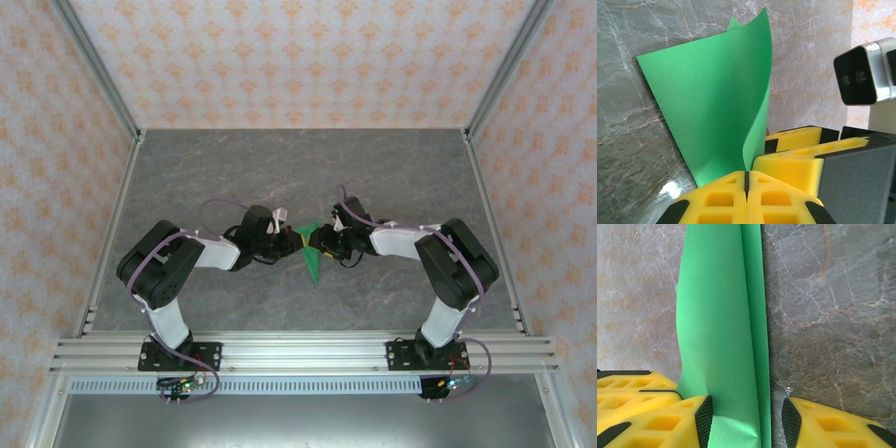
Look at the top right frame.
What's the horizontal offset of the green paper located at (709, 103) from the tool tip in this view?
Probably 2.2 cm left.
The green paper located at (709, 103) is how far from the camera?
Depth: 10.5 cm.
